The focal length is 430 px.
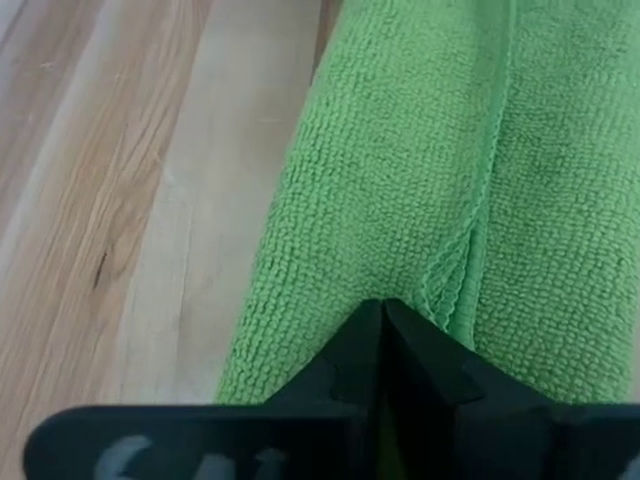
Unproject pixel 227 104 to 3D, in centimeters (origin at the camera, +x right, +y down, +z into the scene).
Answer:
(-2.9, -4.3, 13.7)

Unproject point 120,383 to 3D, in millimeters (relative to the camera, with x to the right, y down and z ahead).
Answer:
(-53, 38, 115)

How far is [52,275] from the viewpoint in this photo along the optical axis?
12.7 cm

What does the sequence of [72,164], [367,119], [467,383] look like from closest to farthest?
1. [467,383]
2. [367,119]
3. [72,164]

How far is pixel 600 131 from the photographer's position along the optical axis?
4.26 inches

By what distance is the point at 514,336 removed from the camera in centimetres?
9.3

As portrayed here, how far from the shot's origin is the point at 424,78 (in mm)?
119

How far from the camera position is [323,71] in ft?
0.393

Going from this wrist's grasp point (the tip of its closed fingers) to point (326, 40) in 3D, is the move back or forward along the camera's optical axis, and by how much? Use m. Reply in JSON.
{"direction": "forward", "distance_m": 0.040}

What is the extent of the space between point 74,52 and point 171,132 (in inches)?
2.19

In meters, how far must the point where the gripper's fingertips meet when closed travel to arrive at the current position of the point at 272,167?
0.053

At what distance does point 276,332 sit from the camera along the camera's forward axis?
94 mm

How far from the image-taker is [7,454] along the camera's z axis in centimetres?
11.1

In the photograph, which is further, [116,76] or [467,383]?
[116,76]

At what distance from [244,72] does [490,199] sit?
88mm

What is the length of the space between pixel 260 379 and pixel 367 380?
0.112 ft

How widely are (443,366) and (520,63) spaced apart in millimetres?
98

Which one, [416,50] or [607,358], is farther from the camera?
[416,50]

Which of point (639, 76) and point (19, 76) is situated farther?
point (19, 76)

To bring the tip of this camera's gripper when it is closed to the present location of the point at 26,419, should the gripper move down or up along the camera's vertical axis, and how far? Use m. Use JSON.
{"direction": "down", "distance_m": 0.026}

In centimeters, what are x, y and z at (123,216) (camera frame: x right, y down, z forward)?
(-6.0, -0.7, 13.3)

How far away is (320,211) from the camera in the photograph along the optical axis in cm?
10.3

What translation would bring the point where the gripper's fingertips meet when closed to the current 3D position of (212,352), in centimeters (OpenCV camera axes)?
(-4.4, 1.0, 0.9)

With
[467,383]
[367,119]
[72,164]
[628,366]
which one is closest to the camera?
[467,383]

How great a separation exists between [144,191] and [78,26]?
8.2cm

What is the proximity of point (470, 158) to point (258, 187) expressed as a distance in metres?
0.058

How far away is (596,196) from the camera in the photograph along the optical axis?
10.1 centimetres
